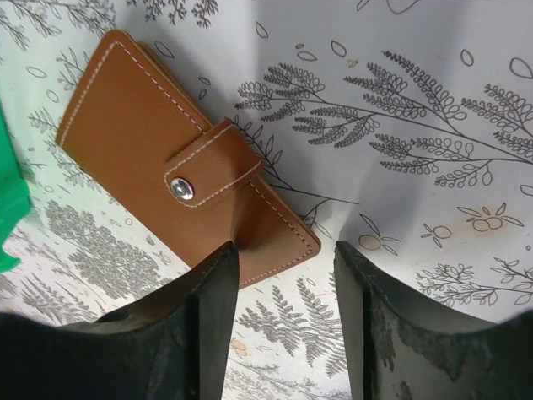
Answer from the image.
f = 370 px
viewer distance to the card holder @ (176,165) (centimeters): 13.8
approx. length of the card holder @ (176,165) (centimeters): 10.8
